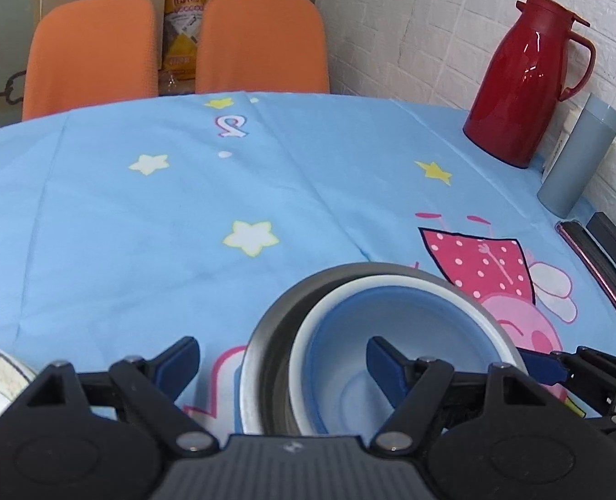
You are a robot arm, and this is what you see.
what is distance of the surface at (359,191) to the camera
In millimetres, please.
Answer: Around 313 mm.
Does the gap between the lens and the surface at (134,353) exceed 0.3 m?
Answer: no
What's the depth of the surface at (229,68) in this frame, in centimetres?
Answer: Approximately 77.5 cm.
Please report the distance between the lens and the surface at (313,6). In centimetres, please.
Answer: 79.5 cm or so.
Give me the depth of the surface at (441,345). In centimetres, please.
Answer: Roughly 17.3 cm.
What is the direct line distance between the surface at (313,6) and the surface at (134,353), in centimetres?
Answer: Approximately 99.6 cm.
